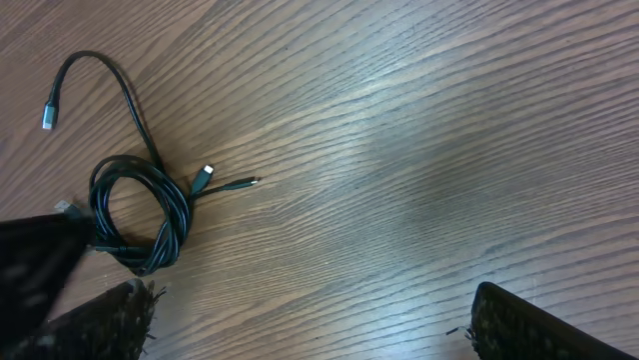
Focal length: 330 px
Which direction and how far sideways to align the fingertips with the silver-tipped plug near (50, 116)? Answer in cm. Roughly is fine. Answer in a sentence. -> The left-right offset of the silver-tipped plug near (50, 116) with respect to the end effector is 30 centimetres to the left.
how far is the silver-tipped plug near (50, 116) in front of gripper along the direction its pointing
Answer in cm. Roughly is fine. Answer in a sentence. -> For the fingertips to be even with the silver-tipped plug near (50, 116), the arm must advance 28 centimetres.
